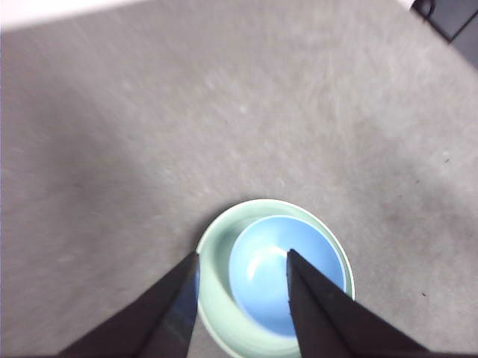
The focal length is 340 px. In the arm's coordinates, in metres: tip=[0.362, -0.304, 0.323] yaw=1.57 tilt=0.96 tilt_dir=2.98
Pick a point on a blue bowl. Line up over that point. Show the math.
Blue bowl: at (258, 260)
Going straight down, the gripper lands at: (188, 356)
Gap right in the picture: about 0.077 m
Gap up in the picture: about 0.106 m
Picture right, in the arm's axes = (cos(yaw), sin(yaw)) = (cos(1.57), sin(1.57)) = (0.001, 1.000)
Picture up, in the arm's axes = (-sin(yaw), cos(yaw)) = (-1.000, 0.001)
Move = gap right * picture right + gap up * picture up = 0.077 * (0.001, 1.000) + 0.106 * (-1.000, 0.001) = (-0.106, 0.077) m
Goal = tip + move = (0.362, -0.304) + (-0.106, 0.077) = (0.256, -0.227) m
Length of the move = sqrt((-0.106)^2 + 0.077^2) = 0.131 m
Lined up before moving (within 0.02 m)? 0.131 >= 0.02, so no
